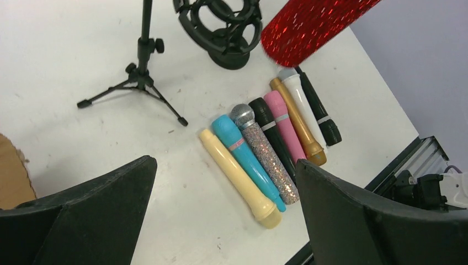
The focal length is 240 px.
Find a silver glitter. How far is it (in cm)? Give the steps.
Pixel: (255, 138)
Endpoints: (248, 126), (294, 202)
Apparent size = sqrt((294 - 248)**2 + (202 - 126)**2) = 89 px
Physical size ~ 18.5 cm
Depth = focal length * physical size / apparent size = 240 * 18.5 / 89 = 49.9 cm
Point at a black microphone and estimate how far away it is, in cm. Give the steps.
Pixel: (329, 128)
Endpoints: (304, 72), (335, 143)
Apparent size = sqrt((335 - 304)**2 + (143 - 72)**2) = 77 px
Physical size ~ 19.6 cm
Depth = focal length * physical size / apparent size = 240 * 19.6 / 77 = 61.1 cm
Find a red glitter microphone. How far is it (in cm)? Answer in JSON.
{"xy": [309, 21], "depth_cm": 14.7}
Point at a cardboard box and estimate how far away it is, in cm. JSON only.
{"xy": [16, 190], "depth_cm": 23.8}
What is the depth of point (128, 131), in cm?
44.6
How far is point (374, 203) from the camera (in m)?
0.078
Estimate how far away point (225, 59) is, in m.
0.556
